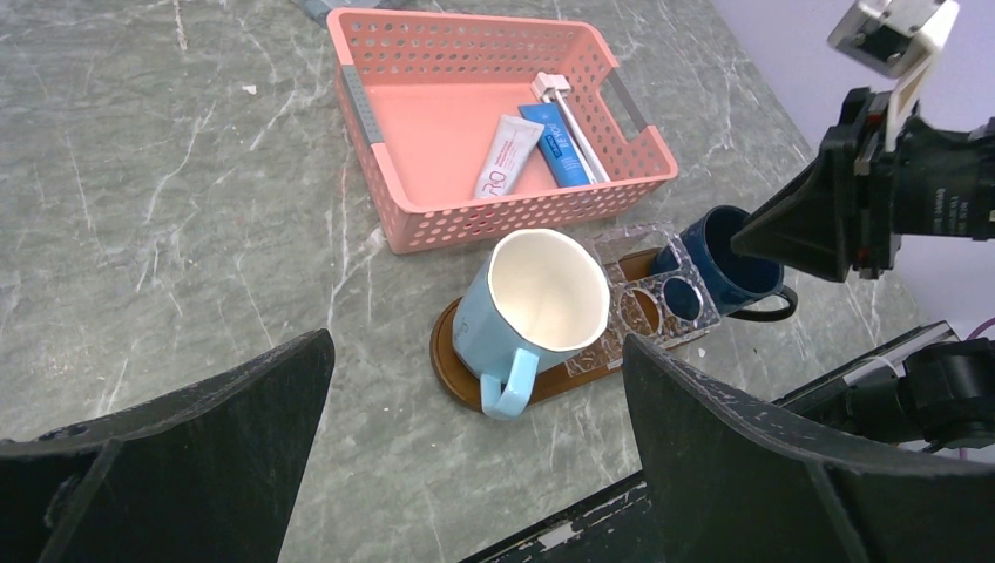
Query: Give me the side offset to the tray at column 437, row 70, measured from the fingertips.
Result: About 6.0 cm to the left, I think.
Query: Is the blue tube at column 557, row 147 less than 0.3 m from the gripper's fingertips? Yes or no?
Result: No
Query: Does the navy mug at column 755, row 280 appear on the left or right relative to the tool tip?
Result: The answer is right.
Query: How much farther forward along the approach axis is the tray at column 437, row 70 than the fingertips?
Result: I'd say 42.3 cm.
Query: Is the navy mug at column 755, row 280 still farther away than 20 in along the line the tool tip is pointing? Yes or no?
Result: No
